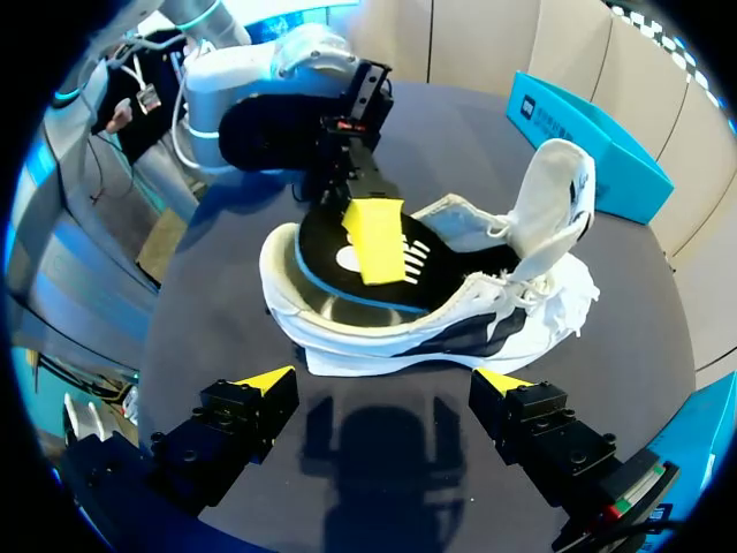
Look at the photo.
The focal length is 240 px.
I'm checking: the spot at (472, 149) further than 20cm from the camera? Format: JSON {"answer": true}
I'm checking: the insole at (335, 271) further than 20cm from the camera? Format: JSON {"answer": false}
I'm checking: the spot at (392, 175) further than 20cm from the camera? Format: JSON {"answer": true}
I'm checking: the spot at (432, 150) further than 20cm from the camera? Format: JSON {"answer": true}
I'm checking: the spot at (297, 445) further than 27cm from the camera? Format: JSON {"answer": false}
